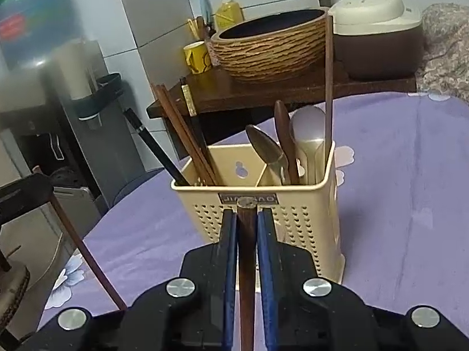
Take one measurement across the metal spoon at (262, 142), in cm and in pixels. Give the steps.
Real size ≈ 5.7 cm
Edges: (249, 124), (286, 173)
Apparent size = √((286 - 249)² + (173 - 124)²) = 61 px
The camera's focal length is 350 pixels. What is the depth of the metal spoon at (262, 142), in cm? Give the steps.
Depth = focal length × real size / apparent size = 350 × 5.7 / 61 = 32.7 cm
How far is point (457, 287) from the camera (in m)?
0.284
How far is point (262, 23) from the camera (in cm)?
118.4
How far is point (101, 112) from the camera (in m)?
1.084
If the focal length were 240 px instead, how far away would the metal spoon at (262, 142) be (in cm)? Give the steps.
Depth = focal length × real size / apparent size = 240 × 5.7 / 61 = 22.4 cm
